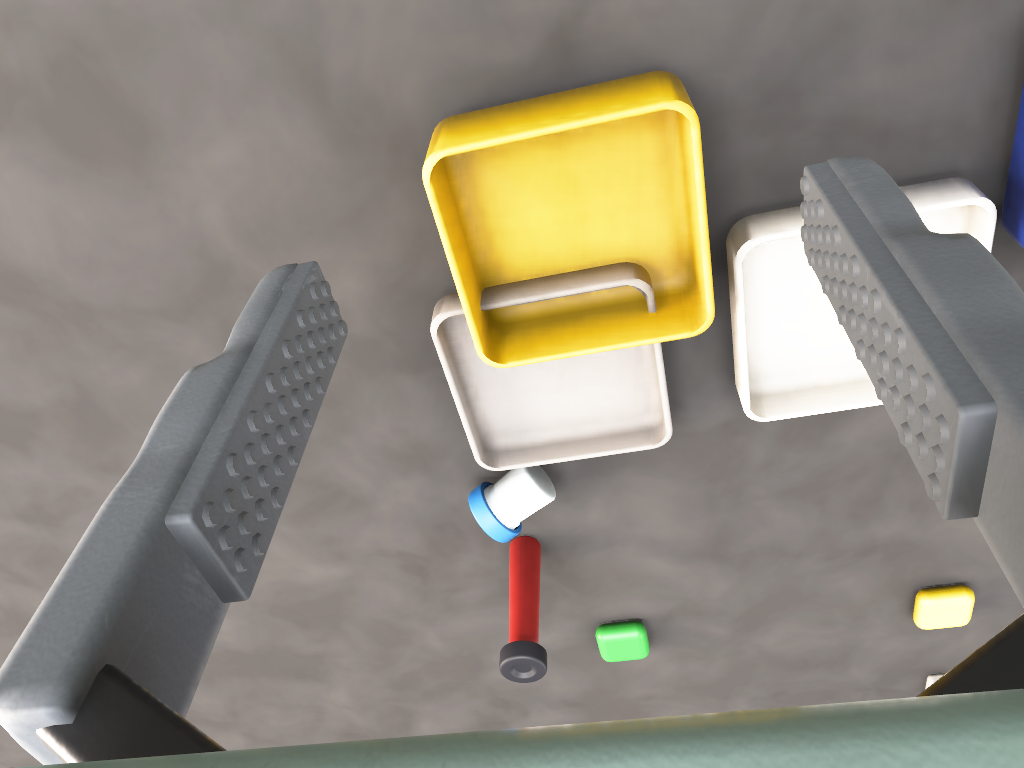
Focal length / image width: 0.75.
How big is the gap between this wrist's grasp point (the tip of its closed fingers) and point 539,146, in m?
0.160

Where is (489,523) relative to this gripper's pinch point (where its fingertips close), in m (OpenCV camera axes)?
(-0.018, 0.088, 0.235)

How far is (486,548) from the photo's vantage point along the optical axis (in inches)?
16.72

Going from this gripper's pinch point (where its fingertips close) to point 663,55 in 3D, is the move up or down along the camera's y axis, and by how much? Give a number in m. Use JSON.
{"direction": "up", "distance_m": 0.089}

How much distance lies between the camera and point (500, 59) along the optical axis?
0.874 feet

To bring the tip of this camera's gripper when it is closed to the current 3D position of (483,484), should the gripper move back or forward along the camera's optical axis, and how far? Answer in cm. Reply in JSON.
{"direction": "forward", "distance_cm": 24.8}

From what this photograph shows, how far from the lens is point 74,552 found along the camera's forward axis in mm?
87

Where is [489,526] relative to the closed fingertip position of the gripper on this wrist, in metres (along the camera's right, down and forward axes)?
(-0.018, 0.089, 0.235)

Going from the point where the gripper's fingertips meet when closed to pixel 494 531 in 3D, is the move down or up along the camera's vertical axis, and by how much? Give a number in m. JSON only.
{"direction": "down", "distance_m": 0.092}

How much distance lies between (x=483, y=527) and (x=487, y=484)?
0.080ft

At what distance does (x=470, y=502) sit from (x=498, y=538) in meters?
0.022

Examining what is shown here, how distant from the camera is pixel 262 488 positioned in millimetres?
105

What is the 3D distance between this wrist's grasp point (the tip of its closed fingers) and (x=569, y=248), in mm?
175

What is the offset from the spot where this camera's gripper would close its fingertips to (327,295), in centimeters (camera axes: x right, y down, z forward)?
(-4.0, 0.7, 0.3)

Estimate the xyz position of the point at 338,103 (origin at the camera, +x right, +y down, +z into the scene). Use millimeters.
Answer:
(-62, -100, 277)

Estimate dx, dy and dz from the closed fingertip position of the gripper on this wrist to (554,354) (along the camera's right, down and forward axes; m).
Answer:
(0.009, 0.011, 0.165)

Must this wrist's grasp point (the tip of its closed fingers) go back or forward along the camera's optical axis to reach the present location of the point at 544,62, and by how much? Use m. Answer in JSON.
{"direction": "forward", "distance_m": 0.134}

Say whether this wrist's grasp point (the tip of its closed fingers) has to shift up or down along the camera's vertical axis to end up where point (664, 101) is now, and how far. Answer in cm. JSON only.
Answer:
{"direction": "up", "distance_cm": 6.4}

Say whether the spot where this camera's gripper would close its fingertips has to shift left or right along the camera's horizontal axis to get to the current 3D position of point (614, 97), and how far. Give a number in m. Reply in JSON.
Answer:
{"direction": "right", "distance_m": 0.025}
